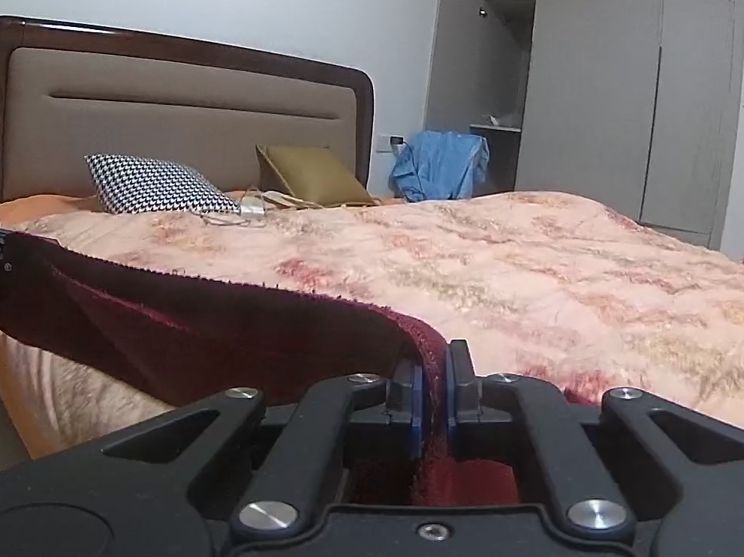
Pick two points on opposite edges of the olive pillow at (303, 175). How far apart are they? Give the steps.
True size ≈ 39.8 cm
Opposite edges: (260, 173), (357, 178)
Apparent size = √((357 − 260)² + (178 − 173)²) = 97 px
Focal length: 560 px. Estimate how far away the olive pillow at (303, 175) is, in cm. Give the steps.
Depth = focal length × true size / apparent size = 560 × 39.8 / 97 = 229.8 cm
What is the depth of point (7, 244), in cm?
24.7
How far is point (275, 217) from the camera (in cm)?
135.8
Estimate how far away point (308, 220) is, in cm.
141.3
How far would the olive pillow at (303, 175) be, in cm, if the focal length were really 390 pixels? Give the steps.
Depth = focal length × true size / apparent size = 390 × 39.8 / 97 = 160.0 cm
